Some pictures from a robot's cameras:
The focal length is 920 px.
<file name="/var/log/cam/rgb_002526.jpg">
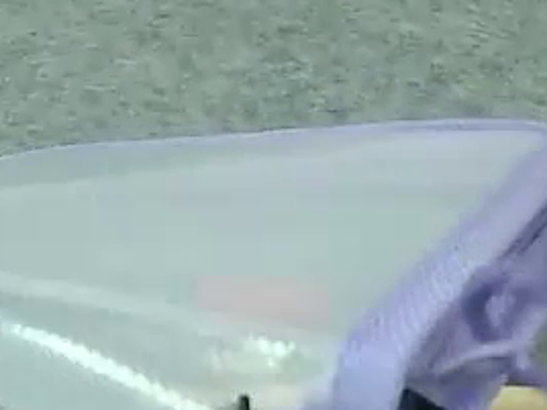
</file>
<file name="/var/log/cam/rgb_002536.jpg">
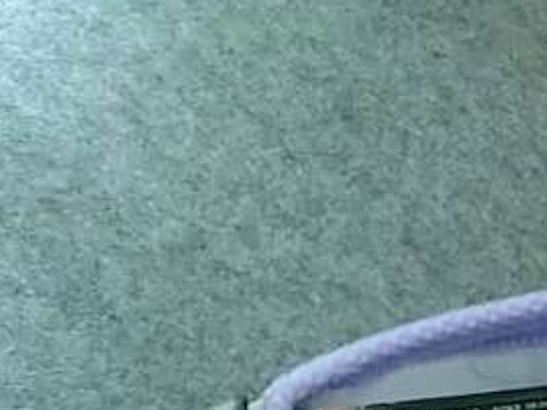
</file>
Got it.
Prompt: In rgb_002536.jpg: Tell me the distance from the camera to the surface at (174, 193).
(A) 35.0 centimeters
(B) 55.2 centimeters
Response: (A)

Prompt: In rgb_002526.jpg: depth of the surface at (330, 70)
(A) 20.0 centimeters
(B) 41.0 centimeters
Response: (B)

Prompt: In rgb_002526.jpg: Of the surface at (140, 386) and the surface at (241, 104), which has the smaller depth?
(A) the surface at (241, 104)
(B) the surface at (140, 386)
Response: (B)

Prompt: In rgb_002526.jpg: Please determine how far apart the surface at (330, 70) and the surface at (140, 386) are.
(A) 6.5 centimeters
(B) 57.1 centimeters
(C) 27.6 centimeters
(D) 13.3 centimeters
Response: (C)

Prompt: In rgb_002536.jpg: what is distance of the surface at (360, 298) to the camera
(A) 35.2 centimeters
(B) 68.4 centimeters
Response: (A)

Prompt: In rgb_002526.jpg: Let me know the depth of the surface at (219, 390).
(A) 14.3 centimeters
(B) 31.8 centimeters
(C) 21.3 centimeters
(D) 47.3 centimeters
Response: (A)

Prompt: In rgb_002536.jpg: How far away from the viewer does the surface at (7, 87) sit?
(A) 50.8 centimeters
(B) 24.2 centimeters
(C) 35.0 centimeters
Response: (C)

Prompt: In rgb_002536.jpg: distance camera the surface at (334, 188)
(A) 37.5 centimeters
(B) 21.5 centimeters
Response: (A)

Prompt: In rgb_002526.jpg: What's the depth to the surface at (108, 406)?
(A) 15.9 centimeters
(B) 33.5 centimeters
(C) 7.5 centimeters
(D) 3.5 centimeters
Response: (A)

